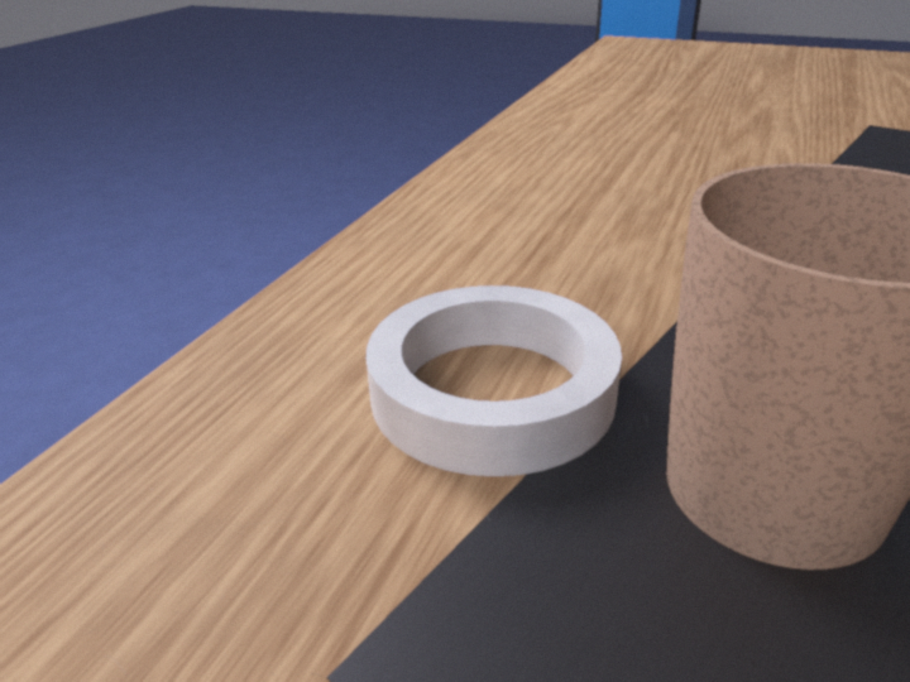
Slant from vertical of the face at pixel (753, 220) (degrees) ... 2
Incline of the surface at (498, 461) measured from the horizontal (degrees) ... 90
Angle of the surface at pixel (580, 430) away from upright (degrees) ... 0
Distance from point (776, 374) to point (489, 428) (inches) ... 3.9
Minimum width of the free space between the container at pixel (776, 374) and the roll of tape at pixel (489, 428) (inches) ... 0.9
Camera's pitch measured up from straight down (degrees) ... 57
